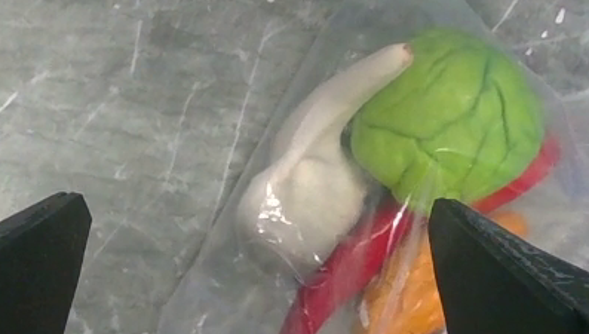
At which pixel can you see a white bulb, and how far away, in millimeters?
[309,189], 255 millimeters

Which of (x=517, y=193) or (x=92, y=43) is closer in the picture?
(x=92, y=43)

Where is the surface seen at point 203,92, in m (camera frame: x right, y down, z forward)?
(-0.036, -0.029, 0.251)

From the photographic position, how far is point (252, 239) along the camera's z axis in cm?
26.0

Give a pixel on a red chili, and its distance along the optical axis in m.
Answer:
(344,278), 0.271 m

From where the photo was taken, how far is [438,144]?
0.218m

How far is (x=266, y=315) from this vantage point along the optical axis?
11.31 inches

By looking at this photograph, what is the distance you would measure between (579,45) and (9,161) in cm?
25.3

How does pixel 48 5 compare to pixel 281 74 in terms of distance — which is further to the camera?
pixel 281 74

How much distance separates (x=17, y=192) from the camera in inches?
9.47

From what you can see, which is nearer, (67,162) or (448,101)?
(448,101)

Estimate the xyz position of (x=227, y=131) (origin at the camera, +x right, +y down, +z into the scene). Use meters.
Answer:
(-0.027, -0.015, 0.259)

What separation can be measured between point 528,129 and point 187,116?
0.418 feet

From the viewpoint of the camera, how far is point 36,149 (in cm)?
23.8

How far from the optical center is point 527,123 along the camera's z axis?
22.5 centimetres

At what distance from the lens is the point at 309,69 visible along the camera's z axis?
0.262 m

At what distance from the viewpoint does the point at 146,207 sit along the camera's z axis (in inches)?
10.14

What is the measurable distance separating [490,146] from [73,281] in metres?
0.143

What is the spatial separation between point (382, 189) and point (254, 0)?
93mm

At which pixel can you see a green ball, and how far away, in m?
(447,118), 0.216 m
